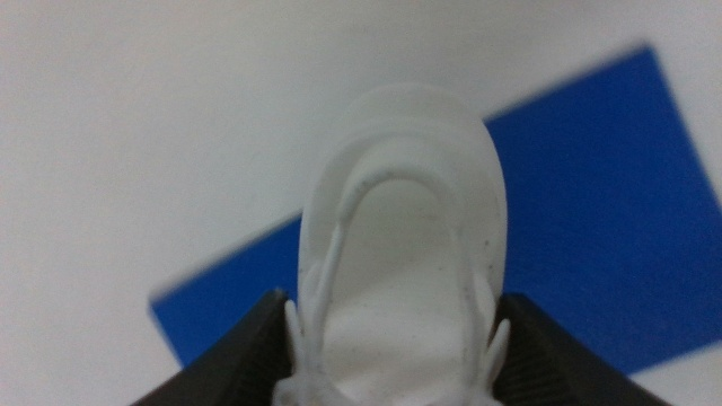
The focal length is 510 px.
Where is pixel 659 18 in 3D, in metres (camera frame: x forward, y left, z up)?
(0.148, -0.089, 0.054)

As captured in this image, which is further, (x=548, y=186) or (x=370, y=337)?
(x=548, y=186)

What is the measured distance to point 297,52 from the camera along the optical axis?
0.569 feet

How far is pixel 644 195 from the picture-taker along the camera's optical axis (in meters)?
0.154

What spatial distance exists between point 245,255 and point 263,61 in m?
0.070

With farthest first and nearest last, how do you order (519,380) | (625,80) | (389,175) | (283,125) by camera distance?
1. (283,125)
2. (625,80)
3. (389,175)
4. (519,380)

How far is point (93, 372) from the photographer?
21.3 cm

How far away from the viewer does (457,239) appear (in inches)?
4.76

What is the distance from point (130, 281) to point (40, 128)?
0.228ft

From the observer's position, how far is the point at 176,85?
0.606 feet

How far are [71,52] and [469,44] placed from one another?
0.146 metres

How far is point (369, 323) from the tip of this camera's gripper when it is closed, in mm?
6

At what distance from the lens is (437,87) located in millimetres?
164

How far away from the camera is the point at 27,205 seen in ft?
0.678

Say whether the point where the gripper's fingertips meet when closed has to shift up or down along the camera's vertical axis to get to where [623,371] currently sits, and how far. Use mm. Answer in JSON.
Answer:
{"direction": "down", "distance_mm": 21}

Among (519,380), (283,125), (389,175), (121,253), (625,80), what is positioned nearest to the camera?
(519,380)

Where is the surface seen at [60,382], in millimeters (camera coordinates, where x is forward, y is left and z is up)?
(218, 125, -76)

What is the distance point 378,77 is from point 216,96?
5.9 centimetres

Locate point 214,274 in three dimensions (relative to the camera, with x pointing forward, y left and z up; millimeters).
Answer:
(192, 52, -26)

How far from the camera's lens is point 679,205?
15.3cm

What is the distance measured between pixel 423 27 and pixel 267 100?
0.058 meters

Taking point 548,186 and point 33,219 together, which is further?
point 33,219

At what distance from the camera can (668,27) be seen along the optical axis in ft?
0.485

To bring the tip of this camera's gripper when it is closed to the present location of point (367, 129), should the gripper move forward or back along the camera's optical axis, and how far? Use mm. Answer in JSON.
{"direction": "forward", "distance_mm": 25}

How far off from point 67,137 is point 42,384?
0.356ft

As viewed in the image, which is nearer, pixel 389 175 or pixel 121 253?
pixel 389 175

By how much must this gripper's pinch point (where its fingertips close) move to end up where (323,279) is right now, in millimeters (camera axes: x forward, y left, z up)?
(7, 15, 14)
